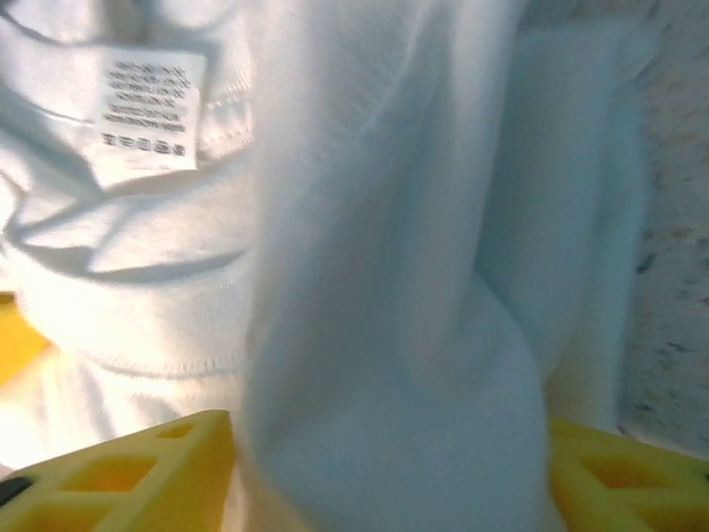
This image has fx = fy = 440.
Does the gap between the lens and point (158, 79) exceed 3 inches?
yes

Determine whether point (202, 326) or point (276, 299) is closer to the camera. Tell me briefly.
Between point (276, 299) and point (202, 326), the nearer to the camera turns out to be point (276, 299).

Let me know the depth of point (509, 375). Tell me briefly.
The range from the camera to point (509, 375) is 3.1 inches.

